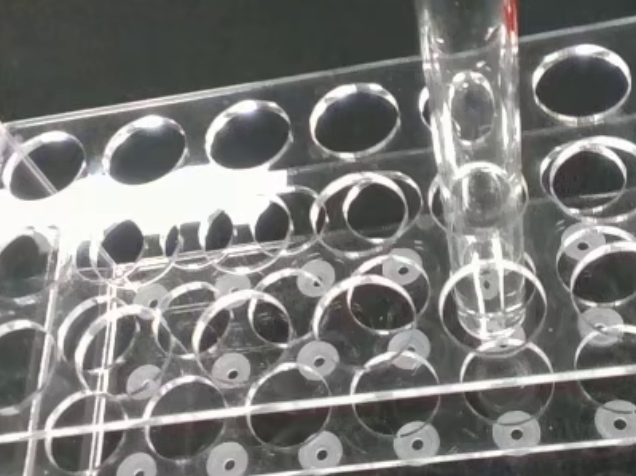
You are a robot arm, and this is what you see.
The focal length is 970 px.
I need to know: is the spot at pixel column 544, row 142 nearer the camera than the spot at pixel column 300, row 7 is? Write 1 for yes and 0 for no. 1
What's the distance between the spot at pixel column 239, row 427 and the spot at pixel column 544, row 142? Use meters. Roughly 0.107 m
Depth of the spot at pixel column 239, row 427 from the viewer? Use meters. Roughly 0.250 m
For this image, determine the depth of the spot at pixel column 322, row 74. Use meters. Roughly 0.218 m
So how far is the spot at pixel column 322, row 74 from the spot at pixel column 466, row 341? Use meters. Roughly 0.068 m
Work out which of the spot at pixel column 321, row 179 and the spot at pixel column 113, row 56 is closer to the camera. The spot at pixel column 321, row 179
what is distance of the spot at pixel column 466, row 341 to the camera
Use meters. Roughly 0.195 m
